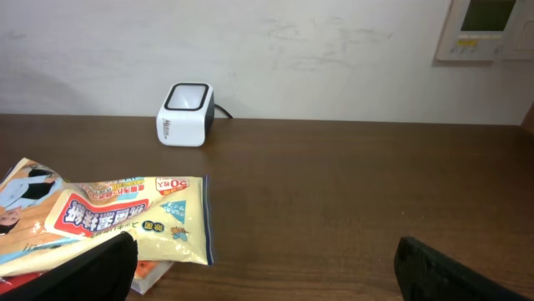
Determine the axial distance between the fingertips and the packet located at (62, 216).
5.1 in
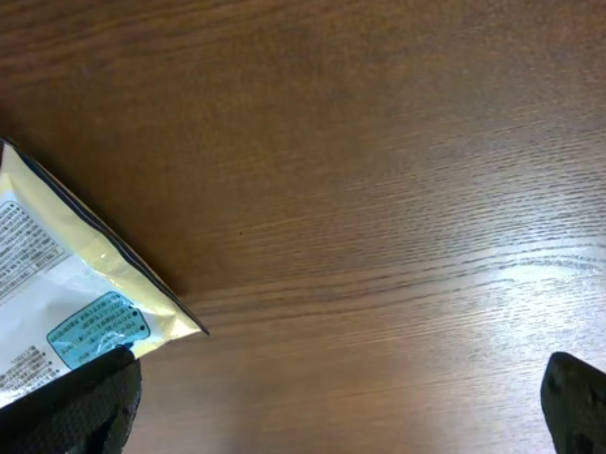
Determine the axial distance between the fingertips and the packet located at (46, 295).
4.6 in
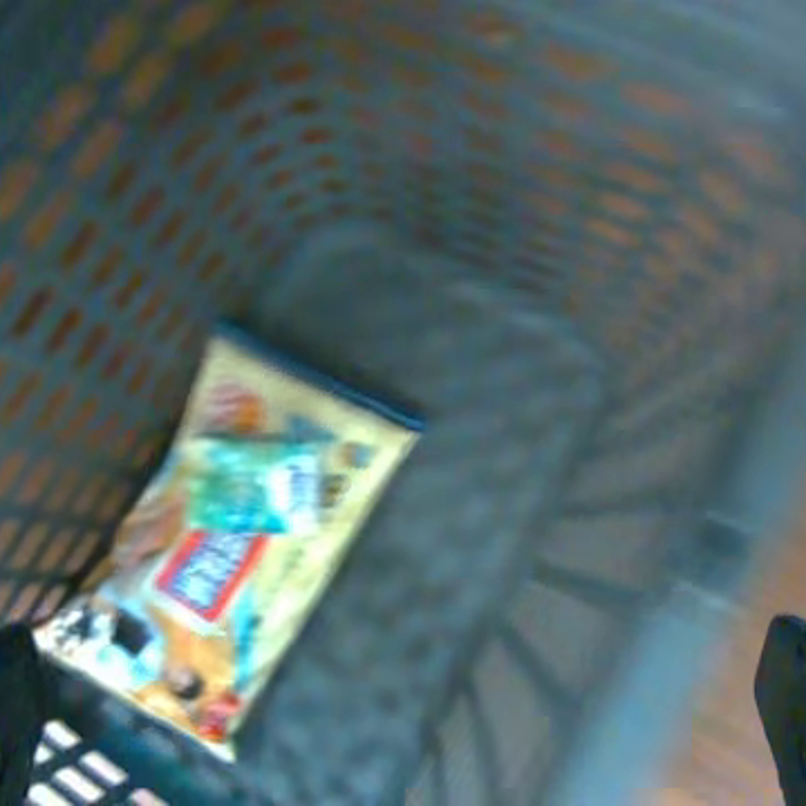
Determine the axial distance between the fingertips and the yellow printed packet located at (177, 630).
9.1 in
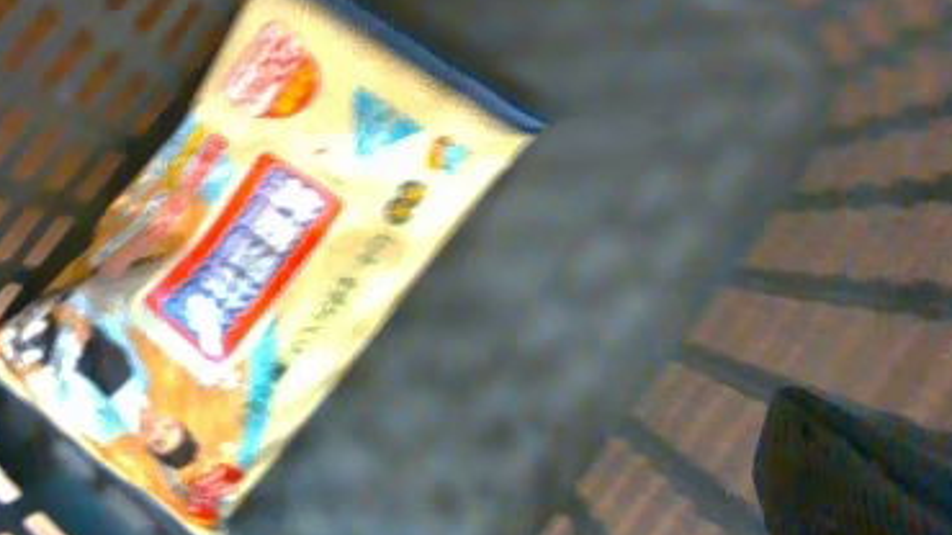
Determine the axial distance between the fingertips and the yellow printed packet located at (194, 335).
7.7 in
